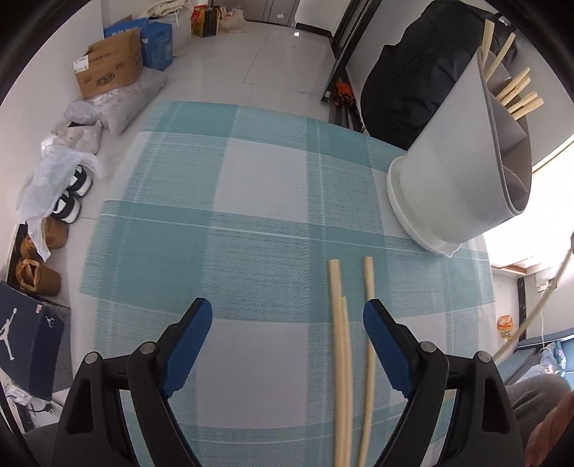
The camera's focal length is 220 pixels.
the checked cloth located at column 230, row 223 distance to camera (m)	0.147
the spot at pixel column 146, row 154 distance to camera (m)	0.146
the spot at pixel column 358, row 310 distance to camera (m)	0.149
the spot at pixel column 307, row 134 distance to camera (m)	0.197
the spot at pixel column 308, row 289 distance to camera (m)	0.146
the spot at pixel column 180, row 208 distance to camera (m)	0.141
